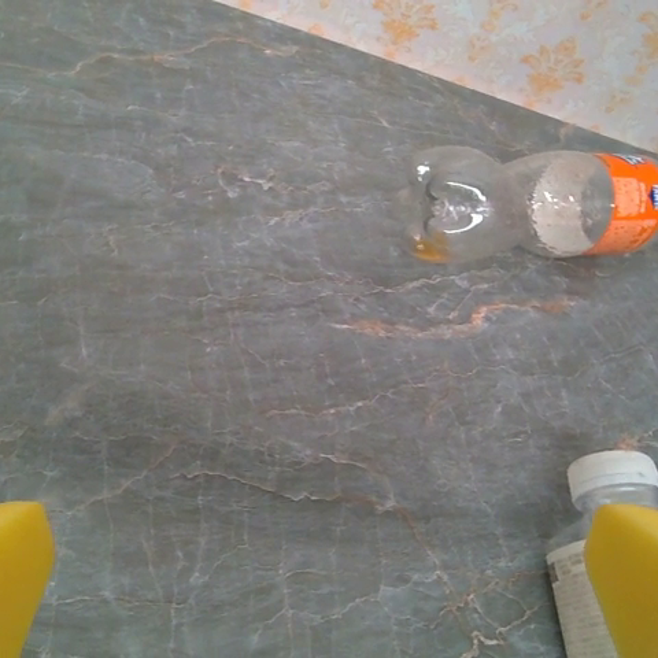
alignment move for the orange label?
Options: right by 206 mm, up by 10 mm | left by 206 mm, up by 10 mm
right by 206 mm, up by 10 mm
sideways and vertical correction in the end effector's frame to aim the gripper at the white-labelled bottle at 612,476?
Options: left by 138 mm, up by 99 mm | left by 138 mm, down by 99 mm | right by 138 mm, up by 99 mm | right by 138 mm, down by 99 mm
right by 138 mm, down by 99 mm
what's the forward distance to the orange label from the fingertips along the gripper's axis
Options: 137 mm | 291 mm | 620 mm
291 mm
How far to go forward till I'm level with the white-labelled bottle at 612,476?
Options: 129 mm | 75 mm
129 mm
